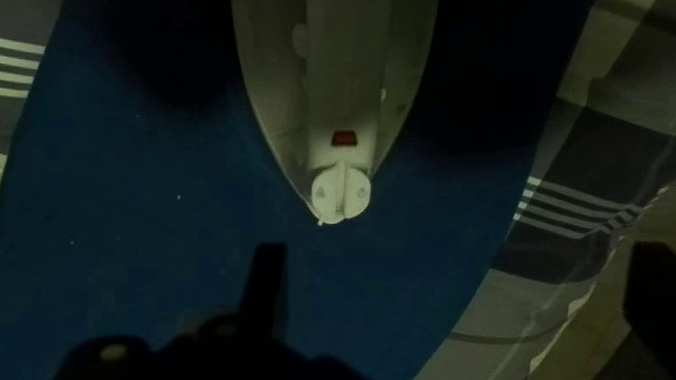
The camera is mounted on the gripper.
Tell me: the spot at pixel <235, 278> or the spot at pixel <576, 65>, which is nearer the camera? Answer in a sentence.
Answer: Of the spot at pixel <576, 65> and the spot at pixel <235, 278>, the one nearer the lens is the spot at pixel <576, 65>.
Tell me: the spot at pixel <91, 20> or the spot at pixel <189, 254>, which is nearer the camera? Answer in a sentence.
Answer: Of the spot at pixel <189, 254> and the spot at pixel <91, 20>, the one nearer the lens is the spot at pixel <91, 20>.
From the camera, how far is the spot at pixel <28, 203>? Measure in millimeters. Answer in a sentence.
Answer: By my estimate, the spot at pixel <28, 203> is 445 millimetres from the camera.
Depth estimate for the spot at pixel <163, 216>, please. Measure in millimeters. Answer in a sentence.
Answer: The spot at pixel <163, 216> sits 452 millimetres from the camera.
